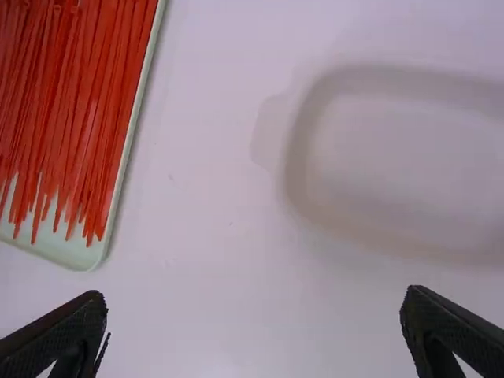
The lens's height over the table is 27.6 cm.
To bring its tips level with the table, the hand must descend 18.4 cm.
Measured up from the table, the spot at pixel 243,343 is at 0.0 cm.
